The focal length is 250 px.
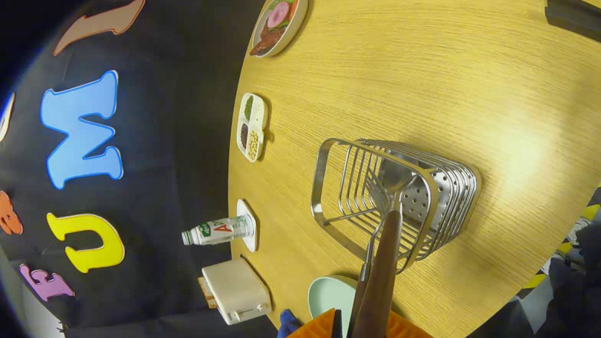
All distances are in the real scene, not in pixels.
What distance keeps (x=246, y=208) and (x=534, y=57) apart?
24.32 inches

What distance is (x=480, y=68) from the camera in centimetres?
15.1

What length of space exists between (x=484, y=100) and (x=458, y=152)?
5.8 cm

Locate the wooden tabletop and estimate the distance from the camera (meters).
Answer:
(472, 80), 0.160 meters

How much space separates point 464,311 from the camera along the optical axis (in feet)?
0.55

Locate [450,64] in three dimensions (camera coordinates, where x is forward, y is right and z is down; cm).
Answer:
(17.4, 12.0, -11.2)

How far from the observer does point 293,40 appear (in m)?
0.38

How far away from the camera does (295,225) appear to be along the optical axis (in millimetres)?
420

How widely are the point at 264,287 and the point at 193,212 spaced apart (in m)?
0.35

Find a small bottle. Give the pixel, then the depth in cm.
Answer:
(215, 232), 56.0 cm

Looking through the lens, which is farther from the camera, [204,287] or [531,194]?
[204,287]

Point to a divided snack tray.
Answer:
[253,127]

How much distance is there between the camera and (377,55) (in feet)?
0.80

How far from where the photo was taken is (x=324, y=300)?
353 mm

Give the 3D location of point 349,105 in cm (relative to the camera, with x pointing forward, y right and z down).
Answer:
(28.8, 5.4, -8.8)

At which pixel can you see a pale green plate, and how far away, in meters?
[330, 294], 0.339 meters

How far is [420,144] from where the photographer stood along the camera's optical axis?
0.690 ft

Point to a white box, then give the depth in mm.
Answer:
[235,290], 550 mm

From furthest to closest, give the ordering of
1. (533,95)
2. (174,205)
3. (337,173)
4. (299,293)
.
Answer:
1. (174,205)
2. (299,293)
3. (337,173)
4. (533,95)

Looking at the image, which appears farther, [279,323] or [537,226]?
[279,323]

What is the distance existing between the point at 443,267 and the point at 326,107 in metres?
0.26

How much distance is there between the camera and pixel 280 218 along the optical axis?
0.47 m

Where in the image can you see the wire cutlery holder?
[455,195]
